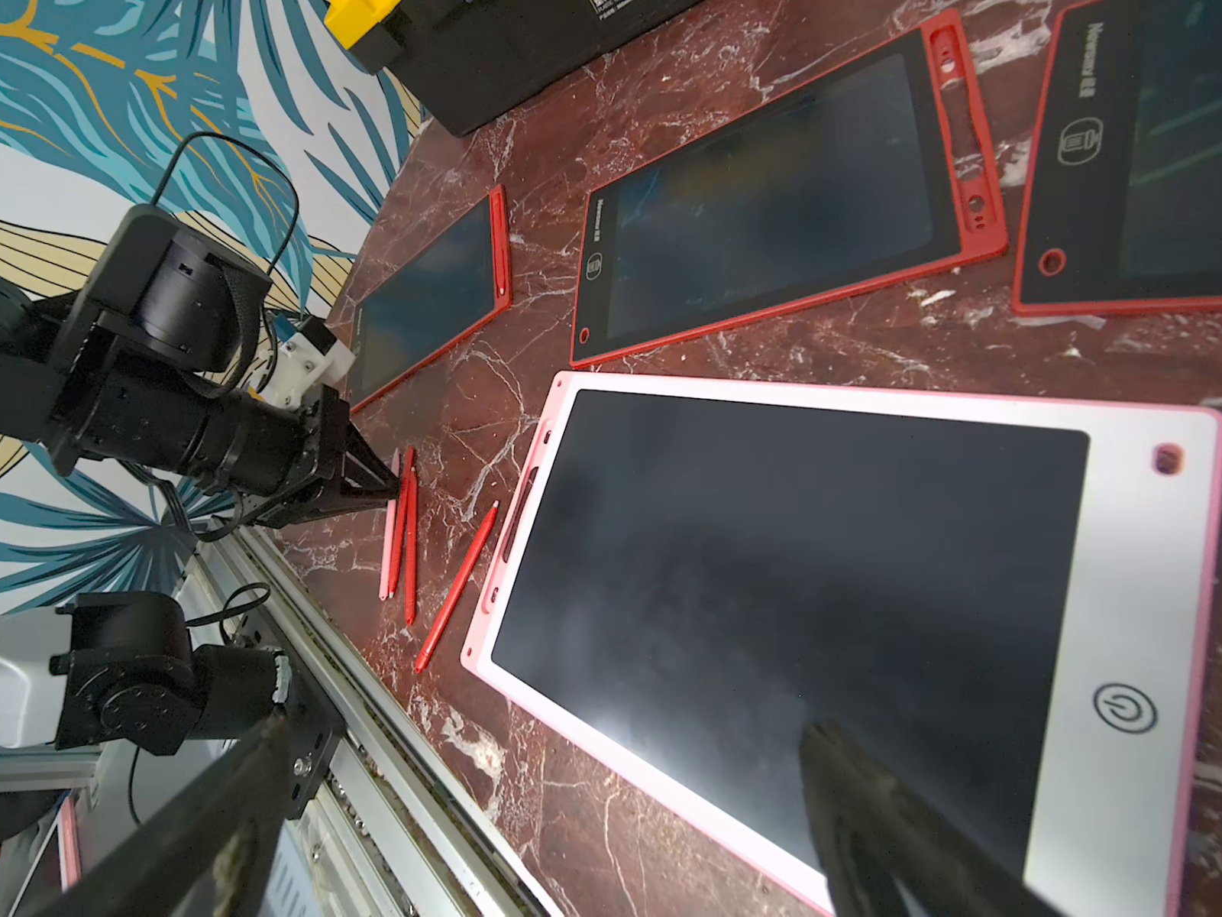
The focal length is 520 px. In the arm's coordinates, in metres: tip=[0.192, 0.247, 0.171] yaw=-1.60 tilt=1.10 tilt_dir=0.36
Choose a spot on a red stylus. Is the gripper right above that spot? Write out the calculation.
Red stylus: pixel (480, 539)
Where the gripper would land: (777, 752)
Offset right in the picture ~ -0.167 m
Offset up in the picture ~ 0.116 m
Picture right, in the arm's axes = (cos(yaw), sin(yaw)) = (cos(-1.60), sin(-1.60)) = (-0.029, -1.000)
Picture up, in the arm's axes = (-sin(yaw), cos(yaw)) = (1.000, -0.029)
Move = offset right * picture right + offset up * picture up = -0.167 * (-0.029, -1.000) + 0.116 * (1.000, -0.029) = (0.121, 0.164) m
Goal = tip + move = (0.192, 0.247) + (0.121, 0.164) = (0.313, 0.411) m
Distance to move = sqrt(0.121**2 + 0.164**2) = 0.204 m
Lined up (within 0.02 m)? 0.204 >= 0.02, so no
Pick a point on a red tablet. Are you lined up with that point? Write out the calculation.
Red tablet: pixel (841, 196)
Where the gripper would land: (777, 752)
Offset right in the picture ~ 0.083 m
Offset up in the picture ~ 0.239 m
Picture right, in the arm's axes = (cos(yaw), sin(yaw)) = (cos(-1.60), sin(-1.60)) = (-0.029, -1.000)
Picture up, in the arm's axes = (-sin(yaw), cos(yaw)) = (1.000, -0.029)
Move = offset right * picture right + offset up * picture up = 0.083 * (-0.029, -1.000) + 0.239 * (1.000, -0.029) = (0.237, -0.090) m
Goal = tip + move = (0.192, 0.247) + (0.237, -0.090) = (0.429, 0.157) m
Distance to move = sqrt(0.237**2 + (-0.090)**2) = 0.254 m
Lined up (within 0.02 m)? 0.254 >= 0.02, so no
